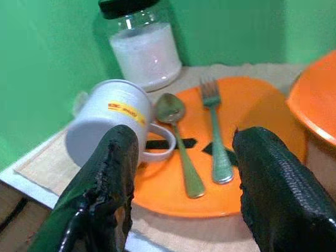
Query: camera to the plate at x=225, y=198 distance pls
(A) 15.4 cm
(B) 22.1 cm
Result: (B) 22.1 cm
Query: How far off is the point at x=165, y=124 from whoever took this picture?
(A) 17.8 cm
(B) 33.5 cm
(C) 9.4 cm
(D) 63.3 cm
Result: (B) 33.5 cm
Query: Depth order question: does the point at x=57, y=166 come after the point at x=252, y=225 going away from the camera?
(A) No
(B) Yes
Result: (B) Yes
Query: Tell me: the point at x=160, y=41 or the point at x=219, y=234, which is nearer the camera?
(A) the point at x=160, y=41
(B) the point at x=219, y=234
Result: (B) the point at x=219, y=234
